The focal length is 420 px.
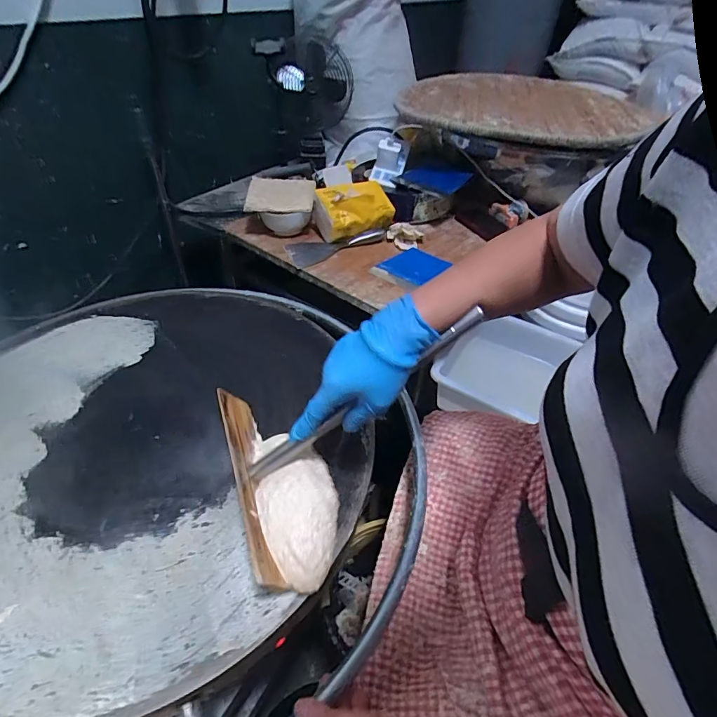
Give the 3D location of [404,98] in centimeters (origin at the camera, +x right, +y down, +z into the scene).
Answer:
(11.3, -63.9, 103.9)

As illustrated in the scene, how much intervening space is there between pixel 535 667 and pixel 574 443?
22.9cm

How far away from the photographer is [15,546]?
42.1 cm

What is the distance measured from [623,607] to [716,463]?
92 mm

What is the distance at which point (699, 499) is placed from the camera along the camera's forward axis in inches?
7.90

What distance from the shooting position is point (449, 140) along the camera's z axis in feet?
3.440

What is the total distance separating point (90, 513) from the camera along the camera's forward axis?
1.464 feet

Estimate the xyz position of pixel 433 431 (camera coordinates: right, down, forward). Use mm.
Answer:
(112, 109, 633)

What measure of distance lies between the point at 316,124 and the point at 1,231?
76.4cm

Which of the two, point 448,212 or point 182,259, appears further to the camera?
point 182,259

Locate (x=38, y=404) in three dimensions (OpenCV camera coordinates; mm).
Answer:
(-415, 60, 547)

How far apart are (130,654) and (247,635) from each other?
97 mm

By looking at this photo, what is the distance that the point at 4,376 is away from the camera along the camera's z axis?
1.888 ft

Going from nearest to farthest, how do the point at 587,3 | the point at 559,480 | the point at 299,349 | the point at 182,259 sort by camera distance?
the point at 559,480, the point at 299,349, the point at 182,259, the point at 587,3

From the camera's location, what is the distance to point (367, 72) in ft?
3.640

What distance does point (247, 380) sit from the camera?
610 millimetres

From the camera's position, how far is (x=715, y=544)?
0.191 meters

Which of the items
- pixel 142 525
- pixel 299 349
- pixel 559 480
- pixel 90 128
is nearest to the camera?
pixel 559 480

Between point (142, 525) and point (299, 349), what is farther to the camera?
point (299, 349)

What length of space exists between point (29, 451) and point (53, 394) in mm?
94

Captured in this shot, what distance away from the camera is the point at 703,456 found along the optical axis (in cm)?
20.2

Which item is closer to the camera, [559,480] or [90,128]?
[559,480]

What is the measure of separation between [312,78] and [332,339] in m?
0.772
